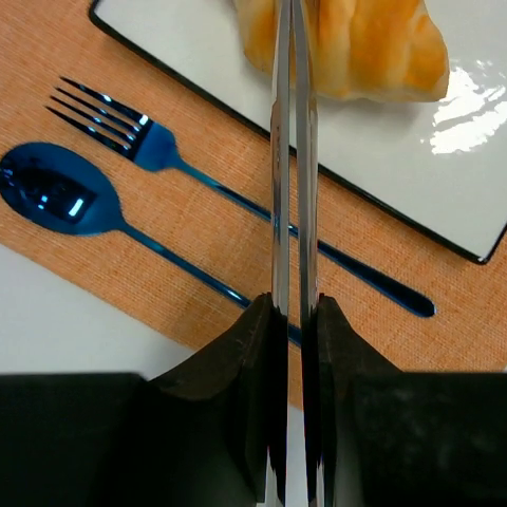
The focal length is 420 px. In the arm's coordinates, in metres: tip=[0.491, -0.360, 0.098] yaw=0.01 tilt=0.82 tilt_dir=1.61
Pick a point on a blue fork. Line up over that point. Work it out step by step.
Blue fork: at (144, 143)
Where the gripper would land: (306, 283)
Error right in the image ≈ -0.079 m
Error up in the image ≈ 0.072 m
Image right, in the arm's axes = (cos(yaw), sin(yaw)) = (cos(0.01), sin(0.01)) = (1.000, 0.010)
Image up, in the arm's axes = (-sin(yaw), cos(yaw)) = (-0.010, 1.000)
Move = error right * image right + error up * image up = -0.079 * (1.000, 0.010) + 0.072 * (-0.010, 1.000) = (-0.080, 0.071) m
New position = tip + move = (0.491, -0.360) + (-0.080, 0.071) = (0.411, -0.289) m
Length of the move = sqrt((-0.080)^2 + 0.071^2) = 0.107 m
Lined up to begin with (within 0.02 m)? 0.107 >= 0.02, so no
